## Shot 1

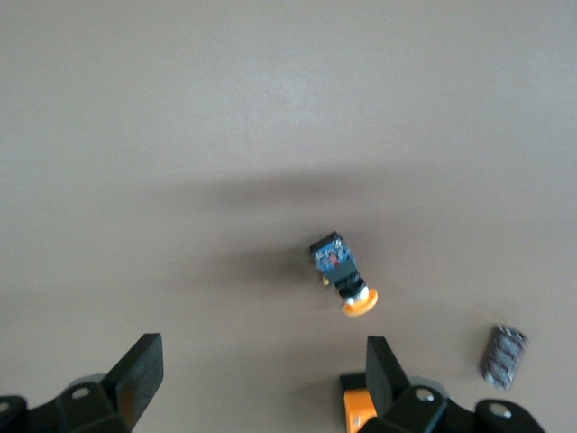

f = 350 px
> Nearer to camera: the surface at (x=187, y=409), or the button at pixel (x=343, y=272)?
button at pixel (x=343, y=272)
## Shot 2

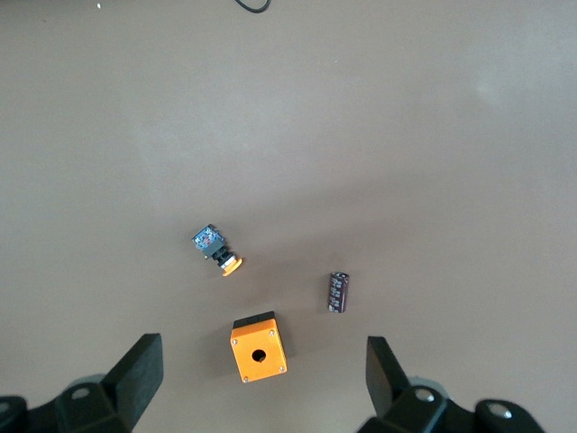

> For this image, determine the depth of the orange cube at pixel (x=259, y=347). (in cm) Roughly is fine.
54
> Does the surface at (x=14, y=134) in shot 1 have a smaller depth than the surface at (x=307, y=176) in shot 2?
yes
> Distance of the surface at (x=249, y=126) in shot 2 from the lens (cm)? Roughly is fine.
55
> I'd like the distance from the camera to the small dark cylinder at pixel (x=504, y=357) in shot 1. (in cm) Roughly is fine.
38
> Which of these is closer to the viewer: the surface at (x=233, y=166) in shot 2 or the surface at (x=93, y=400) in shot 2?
surface at (x=93, y=400) in shot 2
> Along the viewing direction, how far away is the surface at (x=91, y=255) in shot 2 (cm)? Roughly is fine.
56
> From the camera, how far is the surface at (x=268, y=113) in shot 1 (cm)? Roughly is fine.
34
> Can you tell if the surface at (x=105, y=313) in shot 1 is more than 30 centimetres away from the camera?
yes
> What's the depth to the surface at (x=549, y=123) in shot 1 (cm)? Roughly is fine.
35
